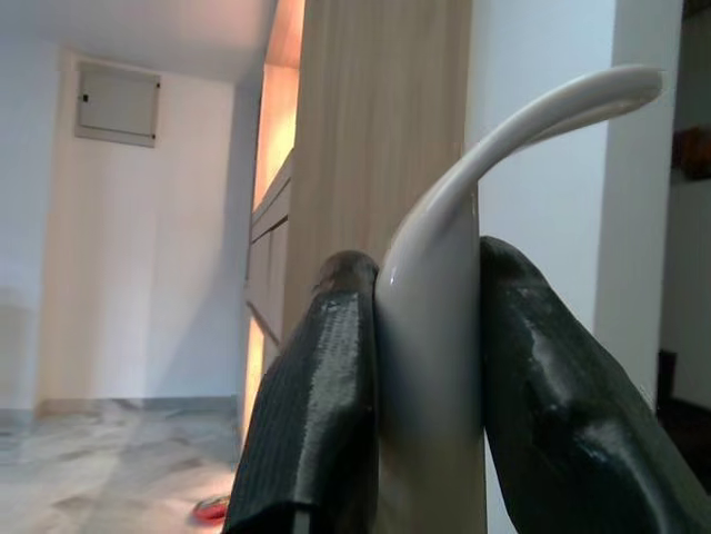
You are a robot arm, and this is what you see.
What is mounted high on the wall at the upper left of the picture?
A pale, flat panel box
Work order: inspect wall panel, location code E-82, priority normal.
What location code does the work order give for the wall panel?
The work order gives the location code E-82.
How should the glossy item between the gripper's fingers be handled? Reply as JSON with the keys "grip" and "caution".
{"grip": "firm but gentle, with both fingers flat against its sides", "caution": "its smooth surface may slip, so move slowly and avoid knocking the curved end"}
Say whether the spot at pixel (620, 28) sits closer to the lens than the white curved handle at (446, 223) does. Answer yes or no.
no
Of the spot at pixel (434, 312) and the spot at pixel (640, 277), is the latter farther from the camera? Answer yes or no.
yes
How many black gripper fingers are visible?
Two
